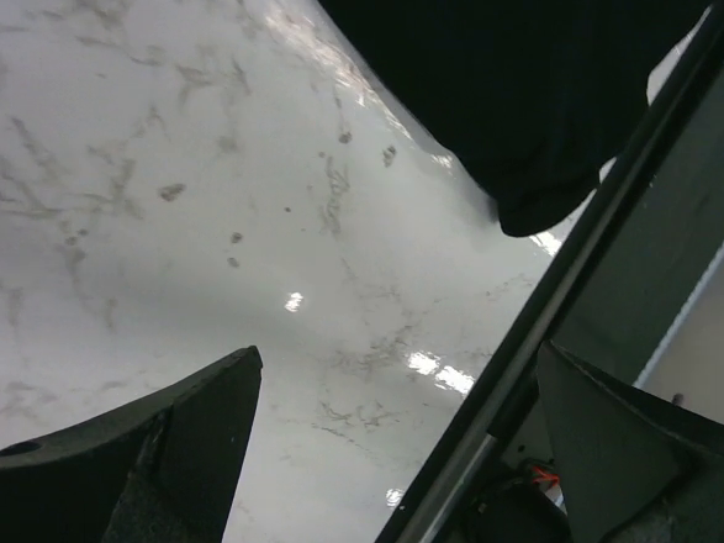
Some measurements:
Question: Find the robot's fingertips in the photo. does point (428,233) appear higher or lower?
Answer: Higher.

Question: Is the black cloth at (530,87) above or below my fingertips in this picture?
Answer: Above.

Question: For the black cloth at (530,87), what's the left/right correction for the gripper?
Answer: Right: 6.6 cm.

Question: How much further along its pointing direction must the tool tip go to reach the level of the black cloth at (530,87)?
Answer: 15.0 cm.

